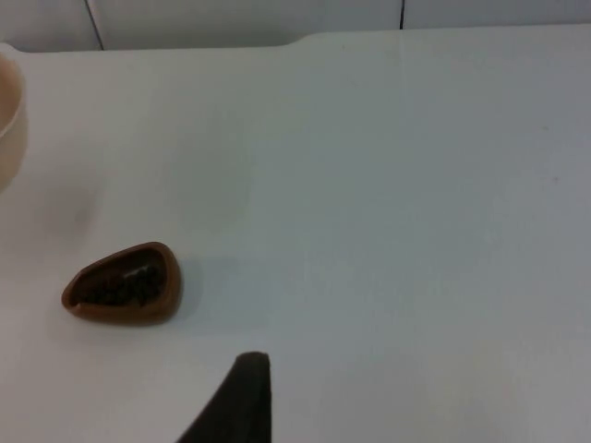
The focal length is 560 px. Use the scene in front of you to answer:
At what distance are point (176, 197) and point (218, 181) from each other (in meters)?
0.04

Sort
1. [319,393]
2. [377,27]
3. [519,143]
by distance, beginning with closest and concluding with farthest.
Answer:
[319,393]
[519,143]
[377,27]

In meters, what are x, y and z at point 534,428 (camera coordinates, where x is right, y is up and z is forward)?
(0.163, -0.130, 0.386)

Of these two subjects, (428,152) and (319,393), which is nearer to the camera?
(319,393)

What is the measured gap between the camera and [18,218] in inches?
21.58

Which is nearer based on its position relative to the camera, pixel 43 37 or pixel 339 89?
pixel 339 89

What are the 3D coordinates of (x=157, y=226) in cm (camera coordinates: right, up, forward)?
(-12.9, 1.0, 53.0)

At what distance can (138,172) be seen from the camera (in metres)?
0.58

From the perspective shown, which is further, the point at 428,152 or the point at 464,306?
the point at 428,152

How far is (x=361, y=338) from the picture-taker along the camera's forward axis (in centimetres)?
44.0

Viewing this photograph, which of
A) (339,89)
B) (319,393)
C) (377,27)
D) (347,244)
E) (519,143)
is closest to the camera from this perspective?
(319,393)

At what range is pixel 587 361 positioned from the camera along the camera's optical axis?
0.42m

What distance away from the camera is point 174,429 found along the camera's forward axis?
40.2 cm

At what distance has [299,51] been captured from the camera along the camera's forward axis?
0.71 metres

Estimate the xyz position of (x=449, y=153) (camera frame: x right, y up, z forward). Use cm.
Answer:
(15.6, 8.5, 57.1)

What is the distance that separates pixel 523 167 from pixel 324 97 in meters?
0.23

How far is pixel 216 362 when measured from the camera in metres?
0.43

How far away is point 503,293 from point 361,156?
0.660 feet

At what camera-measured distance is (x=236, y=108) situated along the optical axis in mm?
642

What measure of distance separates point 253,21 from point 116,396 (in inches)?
19.97

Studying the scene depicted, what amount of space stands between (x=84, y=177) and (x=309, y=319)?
0.29 meters

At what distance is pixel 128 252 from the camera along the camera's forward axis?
1.583ft

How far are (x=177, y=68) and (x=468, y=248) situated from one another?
42.4 centimetres
